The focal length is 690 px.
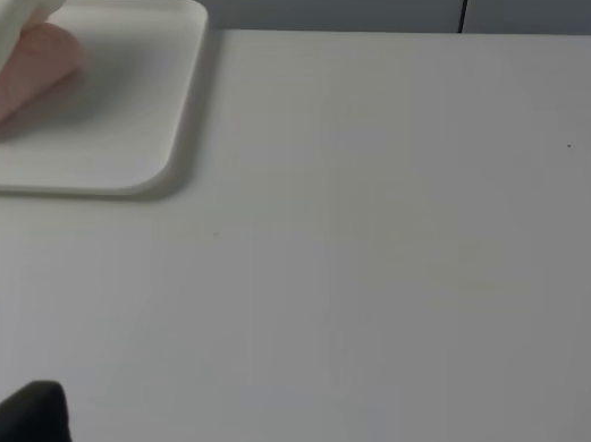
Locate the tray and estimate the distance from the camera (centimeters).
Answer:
(133, 120), 51.2 centimeters

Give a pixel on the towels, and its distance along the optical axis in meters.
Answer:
(1,58), 0.450 meters

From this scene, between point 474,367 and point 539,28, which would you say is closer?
point 474,367

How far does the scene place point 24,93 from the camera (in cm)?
49.2

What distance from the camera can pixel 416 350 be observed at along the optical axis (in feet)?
1.265

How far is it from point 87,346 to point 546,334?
258 millimetres

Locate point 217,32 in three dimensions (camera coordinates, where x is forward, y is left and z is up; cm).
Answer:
(58.5, 6.6, 15.9)

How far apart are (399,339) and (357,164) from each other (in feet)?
0.466

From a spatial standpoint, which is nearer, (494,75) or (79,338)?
(79,338)

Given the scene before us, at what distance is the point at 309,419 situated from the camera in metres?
0.358

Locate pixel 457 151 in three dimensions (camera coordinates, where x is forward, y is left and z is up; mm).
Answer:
(495, -117, 50)

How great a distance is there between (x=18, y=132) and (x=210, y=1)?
0.258 meters

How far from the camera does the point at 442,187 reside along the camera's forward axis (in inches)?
18.51

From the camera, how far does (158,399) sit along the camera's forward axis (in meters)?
0.366

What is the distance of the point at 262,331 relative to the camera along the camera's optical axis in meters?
0.393

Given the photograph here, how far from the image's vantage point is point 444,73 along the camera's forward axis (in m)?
0.554

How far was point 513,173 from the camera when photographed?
480mm

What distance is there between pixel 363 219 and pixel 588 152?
179 millimetres
